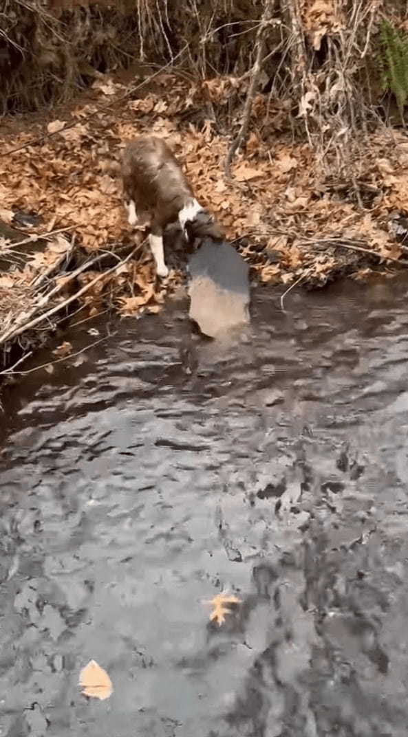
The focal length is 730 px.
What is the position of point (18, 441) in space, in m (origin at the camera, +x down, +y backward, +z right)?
(0.62, -6.20, -1.58)

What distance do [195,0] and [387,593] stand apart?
303 inches

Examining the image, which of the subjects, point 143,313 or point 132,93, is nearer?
point 143,313

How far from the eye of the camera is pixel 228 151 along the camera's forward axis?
902 centimetres

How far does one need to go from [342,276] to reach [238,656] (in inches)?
170

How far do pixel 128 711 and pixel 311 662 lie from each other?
3.78ft

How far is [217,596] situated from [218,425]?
1617 mm

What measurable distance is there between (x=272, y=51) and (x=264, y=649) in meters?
6.98

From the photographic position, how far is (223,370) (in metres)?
6.68

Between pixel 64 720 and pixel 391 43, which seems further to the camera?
pixel 391 43

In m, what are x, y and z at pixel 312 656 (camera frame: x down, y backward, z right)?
(1.79, -4.52, 0.67)

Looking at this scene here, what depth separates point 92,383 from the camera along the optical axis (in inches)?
264

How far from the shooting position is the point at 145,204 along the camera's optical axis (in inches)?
308

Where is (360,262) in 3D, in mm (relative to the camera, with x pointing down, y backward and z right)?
(-1120, -7711, 1664)

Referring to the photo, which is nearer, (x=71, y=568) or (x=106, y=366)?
(x=71, y=568)

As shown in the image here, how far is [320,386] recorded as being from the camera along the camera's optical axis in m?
6.36

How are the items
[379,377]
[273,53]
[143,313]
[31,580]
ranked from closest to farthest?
[31,580]
[379,377]
[143,313]
[273,53]

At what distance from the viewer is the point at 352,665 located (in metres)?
4.45

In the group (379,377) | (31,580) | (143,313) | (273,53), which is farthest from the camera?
(273,53)

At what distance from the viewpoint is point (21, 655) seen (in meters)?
4.68

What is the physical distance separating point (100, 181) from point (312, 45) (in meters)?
2.95

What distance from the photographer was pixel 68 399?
654cm

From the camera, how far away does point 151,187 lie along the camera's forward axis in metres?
7.70
